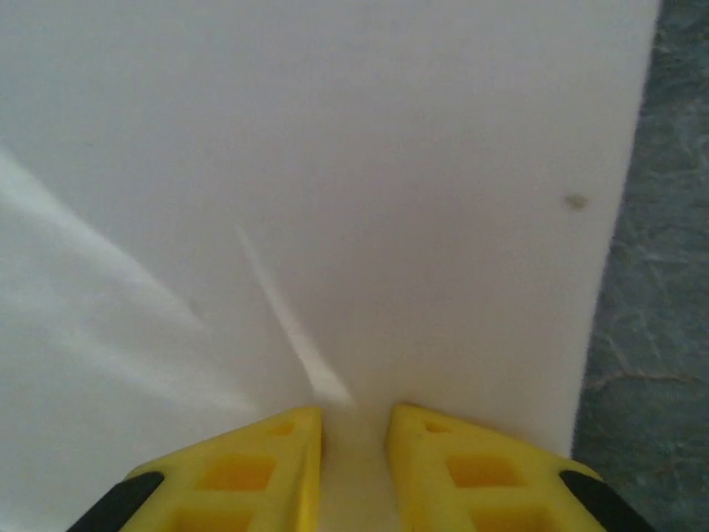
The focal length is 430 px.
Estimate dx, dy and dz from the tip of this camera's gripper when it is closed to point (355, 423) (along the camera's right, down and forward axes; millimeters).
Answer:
(-1, 1, 3)

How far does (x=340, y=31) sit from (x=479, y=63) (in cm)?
3.0

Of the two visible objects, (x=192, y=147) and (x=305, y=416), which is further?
(x=192, y=147)

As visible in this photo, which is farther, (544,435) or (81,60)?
(81,60)

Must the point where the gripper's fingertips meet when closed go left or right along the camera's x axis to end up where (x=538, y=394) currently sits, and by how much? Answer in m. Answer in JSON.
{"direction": "right", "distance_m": 0.036}

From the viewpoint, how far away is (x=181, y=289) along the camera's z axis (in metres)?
0.106

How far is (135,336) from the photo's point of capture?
0.363ft

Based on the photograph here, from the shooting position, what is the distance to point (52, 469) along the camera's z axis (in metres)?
0.119

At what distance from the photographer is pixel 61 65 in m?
0.112

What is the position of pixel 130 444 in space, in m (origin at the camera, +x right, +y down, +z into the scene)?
(-0.060, 0.048, 0.112)

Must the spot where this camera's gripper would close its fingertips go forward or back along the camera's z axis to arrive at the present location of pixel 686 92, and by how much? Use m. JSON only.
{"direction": "back", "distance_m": 0.017}

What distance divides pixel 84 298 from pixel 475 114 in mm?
108

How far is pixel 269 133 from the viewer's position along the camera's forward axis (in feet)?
0.322

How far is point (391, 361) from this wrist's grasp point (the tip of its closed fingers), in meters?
0.015

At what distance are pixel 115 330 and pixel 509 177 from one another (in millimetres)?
103

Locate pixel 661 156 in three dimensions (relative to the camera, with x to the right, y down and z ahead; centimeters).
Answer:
(5.5, -1.9, 7.8)

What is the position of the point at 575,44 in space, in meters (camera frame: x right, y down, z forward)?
(0.040, -0.041, 0.080)

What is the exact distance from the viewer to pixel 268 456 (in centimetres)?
7.0

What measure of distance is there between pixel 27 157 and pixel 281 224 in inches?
3.04

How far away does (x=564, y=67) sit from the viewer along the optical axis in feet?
0.266

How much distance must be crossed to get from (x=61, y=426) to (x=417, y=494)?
104 mm

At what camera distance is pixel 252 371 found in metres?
0.102

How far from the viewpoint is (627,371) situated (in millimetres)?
82

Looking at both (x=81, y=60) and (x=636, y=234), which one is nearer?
(x=636, y=234)
